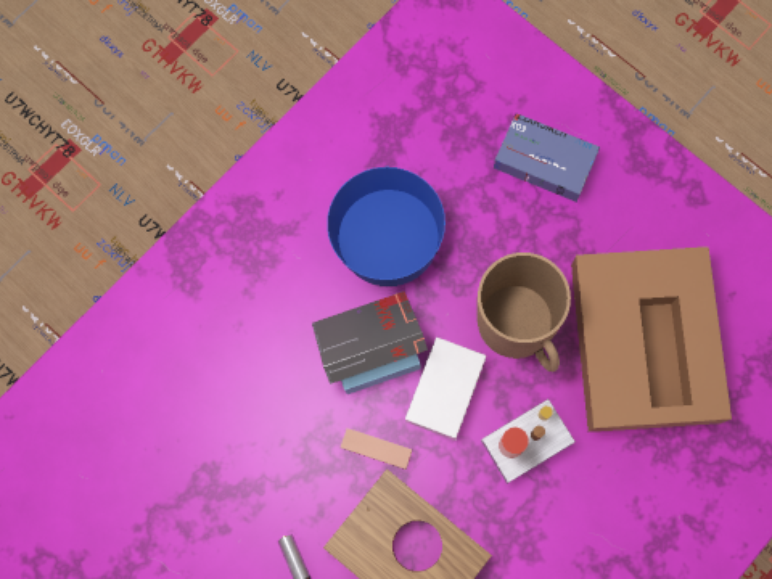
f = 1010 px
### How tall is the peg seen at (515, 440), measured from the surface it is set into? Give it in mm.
Approx. 63 millimeters

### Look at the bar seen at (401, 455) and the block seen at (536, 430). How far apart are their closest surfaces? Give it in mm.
Approx. 79 millimeters

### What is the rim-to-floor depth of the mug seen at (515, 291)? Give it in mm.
Approx. 119 millimeters

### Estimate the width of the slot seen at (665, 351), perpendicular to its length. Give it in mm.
Approx. 45 millimeters

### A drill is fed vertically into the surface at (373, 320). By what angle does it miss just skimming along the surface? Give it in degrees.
Approx. 47 deg

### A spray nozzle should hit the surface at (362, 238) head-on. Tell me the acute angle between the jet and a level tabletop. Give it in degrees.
Approx. 90 deg

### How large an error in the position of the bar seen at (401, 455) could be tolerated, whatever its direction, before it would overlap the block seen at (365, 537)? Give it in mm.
Approx. 7 millimeters

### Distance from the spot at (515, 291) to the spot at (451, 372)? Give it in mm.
Approx. 128 millimeters

